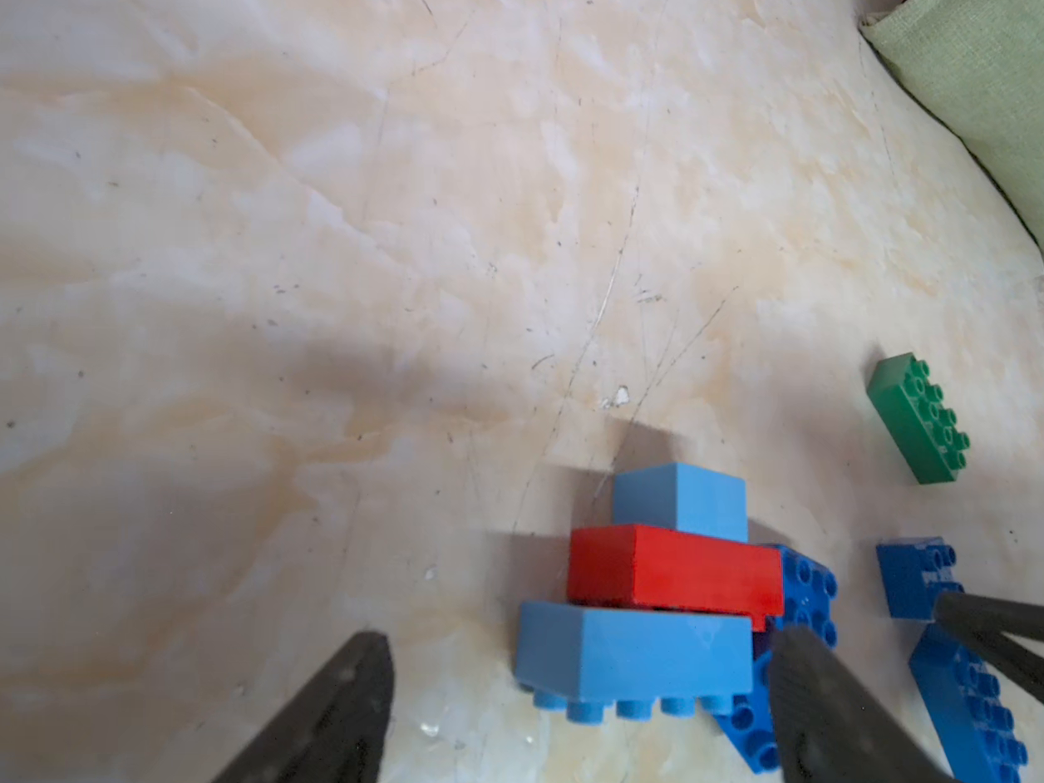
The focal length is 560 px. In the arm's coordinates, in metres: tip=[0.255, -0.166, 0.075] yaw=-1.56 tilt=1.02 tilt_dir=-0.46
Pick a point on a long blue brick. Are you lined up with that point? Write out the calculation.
Long blue brick: pixel (595, 660)
Spot straight below the gripper: (425, 635)
Offset right in the image ≈ 0.031 m
Offset up in the image ≈ -0.004 m
Image right, in the arm's axes = (cos(yaw), sin(yaw)) = (cos(-1.56), sin(-1.56)) = (0.011, -1.000)
Image up, in the arm's axes = (-sin(yaw), cos(yaw)) = (1.000, 0.011)
Move = offset right × image right + offset up × image up = 0.031 × (0.011, -1.000) + (-0.004) × (1.000, 0.011) = (-0.004, -0.031) m
Target = tip + move = (0.255, -0.166) + (-0.004, -0.031) = (0.251, -0.197) m
Distance to move = √((-0.004)² + (-0.031)²) = 0.031 m
Lined up (within 0.02 m)? 0.031 ≥ 0.02, so no
